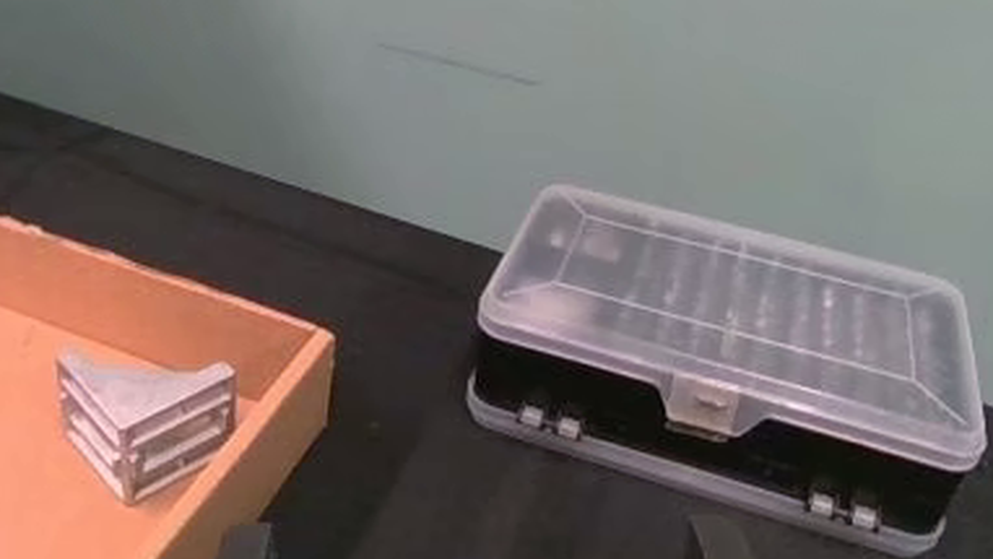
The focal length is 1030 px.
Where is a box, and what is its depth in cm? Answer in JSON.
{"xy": [744, 367], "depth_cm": 32.2}
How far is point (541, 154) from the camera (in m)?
0.722
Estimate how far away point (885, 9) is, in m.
0.579
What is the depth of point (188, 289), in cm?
34.7
